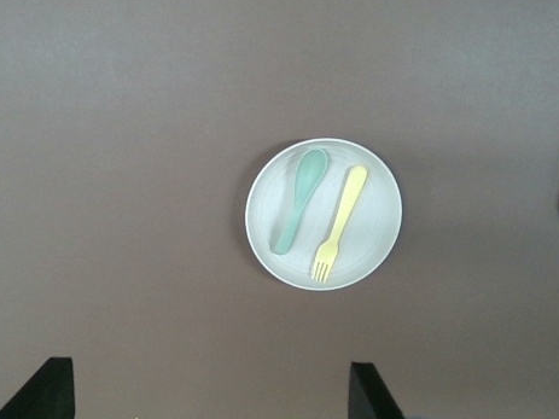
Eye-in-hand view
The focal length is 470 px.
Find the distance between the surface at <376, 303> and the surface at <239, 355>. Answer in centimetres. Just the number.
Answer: 20
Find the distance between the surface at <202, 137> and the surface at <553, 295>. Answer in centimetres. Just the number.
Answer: 53
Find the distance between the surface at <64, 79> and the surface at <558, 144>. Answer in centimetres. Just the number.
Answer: 63
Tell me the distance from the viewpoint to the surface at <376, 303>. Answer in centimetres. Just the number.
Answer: 66
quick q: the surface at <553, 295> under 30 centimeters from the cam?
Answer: nope
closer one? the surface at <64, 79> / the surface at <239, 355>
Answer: surface at <64, 79>
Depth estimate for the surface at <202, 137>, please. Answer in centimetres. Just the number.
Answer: 59
